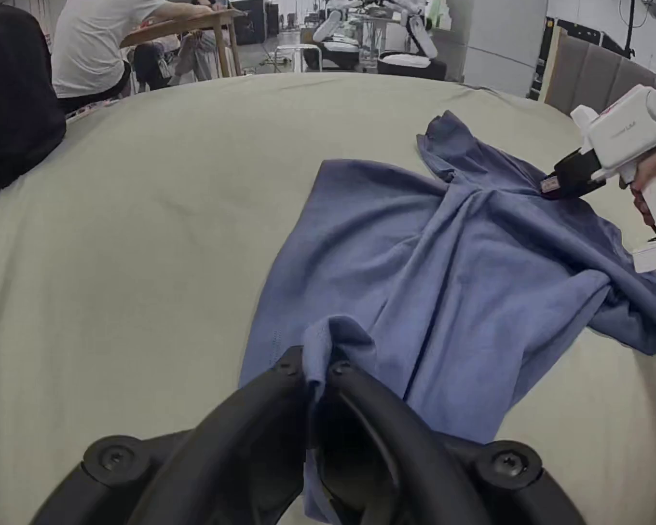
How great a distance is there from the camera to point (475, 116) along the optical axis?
1.692 ft

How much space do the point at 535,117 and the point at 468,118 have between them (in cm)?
39.0

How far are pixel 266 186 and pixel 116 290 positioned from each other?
7.24 inches

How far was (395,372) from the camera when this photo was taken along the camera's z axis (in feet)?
0.482

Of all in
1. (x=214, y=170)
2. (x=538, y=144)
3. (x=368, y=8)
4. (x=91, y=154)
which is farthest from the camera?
(x=368, y=8)

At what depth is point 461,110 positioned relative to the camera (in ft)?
1.749

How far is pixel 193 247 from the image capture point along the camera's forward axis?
222mm

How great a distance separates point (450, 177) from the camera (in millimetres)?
300

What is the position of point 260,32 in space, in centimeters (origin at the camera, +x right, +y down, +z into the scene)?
(-167.3, -582.5, 517.0)

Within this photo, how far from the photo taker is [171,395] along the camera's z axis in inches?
5.58

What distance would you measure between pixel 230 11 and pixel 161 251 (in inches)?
62.43

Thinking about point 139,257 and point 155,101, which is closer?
point 139,257

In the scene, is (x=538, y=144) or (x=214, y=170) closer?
(x=214, y=170)

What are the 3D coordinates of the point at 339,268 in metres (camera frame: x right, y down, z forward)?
(0.009, 0.005, 0.208)

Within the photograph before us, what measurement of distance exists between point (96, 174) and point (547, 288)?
1.904 feet

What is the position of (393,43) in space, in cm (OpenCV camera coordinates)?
(88.8, -275.2, 268.5)

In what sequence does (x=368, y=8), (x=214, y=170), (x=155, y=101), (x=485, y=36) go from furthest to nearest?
(x=368, y=8) → (x=485, y=36) → (x=155, y=101) → (x=214, y=170)

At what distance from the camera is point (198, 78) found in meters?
1.700

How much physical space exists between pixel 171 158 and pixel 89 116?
26.14 inches

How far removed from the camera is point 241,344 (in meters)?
0.170

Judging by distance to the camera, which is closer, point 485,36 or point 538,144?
point 538,144

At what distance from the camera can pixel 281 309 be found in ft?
0.610

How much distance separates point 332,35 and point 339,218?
3834mm
